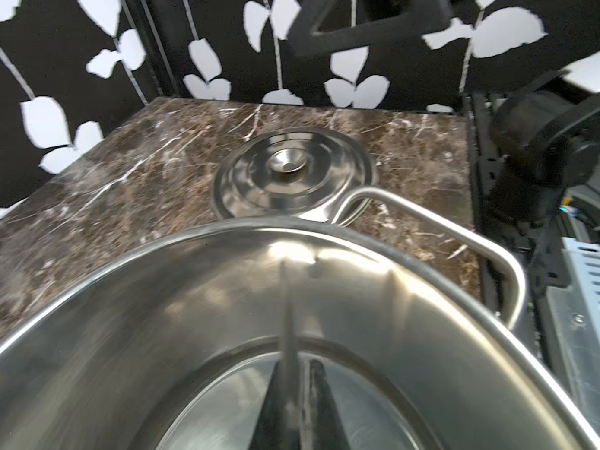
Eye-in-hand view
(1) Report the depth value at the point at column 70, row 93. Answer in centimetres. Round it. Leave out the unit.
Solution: 57
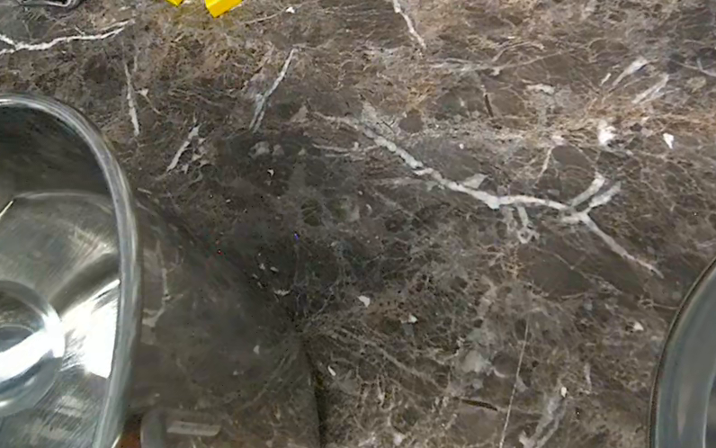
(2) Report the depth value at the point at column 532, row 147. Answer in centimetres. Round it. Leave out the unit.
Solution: 34
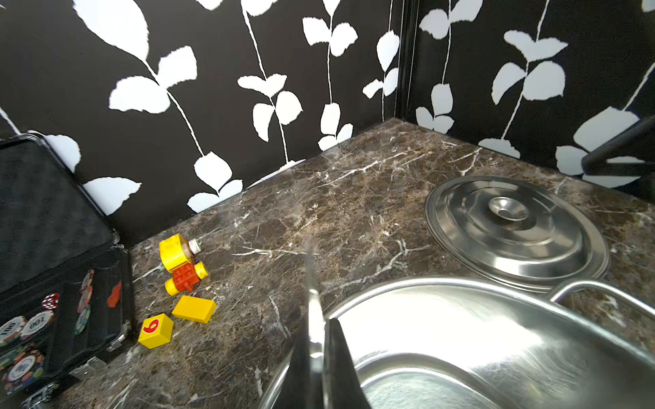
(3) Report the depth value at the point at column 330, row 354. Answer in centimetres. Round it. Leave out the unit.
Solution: 7
